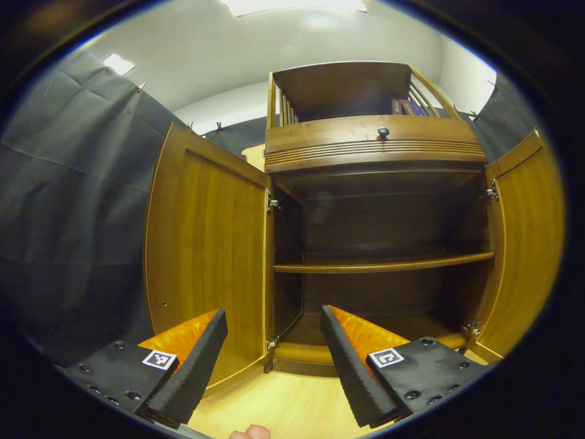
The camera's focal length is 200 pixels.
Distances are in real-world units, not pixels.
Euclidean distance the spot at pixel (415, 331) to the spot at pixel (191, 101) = 3.030 meters
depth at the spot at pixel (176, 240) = 0.194 meters
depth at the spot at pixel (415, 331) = 0.418 meters
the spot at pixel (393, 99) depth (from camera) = 0.551 meters
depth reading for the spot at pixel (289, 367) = 0.392 meters
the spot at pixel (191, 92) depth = 1.663 meters
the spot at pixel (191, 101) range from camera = 1.818 meters
